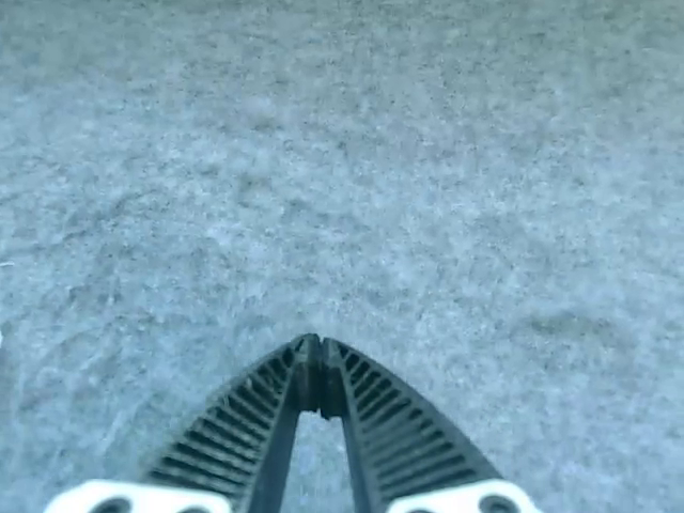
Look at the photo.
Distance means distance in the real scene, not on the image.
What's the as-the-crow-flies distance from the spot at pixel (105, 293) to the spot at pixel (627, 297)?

About 20.2 cm.

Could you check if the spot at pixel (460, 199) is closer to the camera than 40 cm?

Yes.

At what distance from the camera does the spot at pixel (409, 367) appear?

About 17.3 cm.

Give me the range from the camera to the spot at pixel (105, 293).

About 18.4 cm.

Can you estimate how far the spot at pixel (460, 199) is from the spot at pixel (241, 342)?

About 11.0 cm.

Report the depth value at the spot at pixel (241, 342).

About 17.6 cm.

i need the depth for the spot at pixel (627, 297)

About 19.0 cm.

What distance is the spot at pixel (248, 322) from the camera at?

About 17.9 cm.

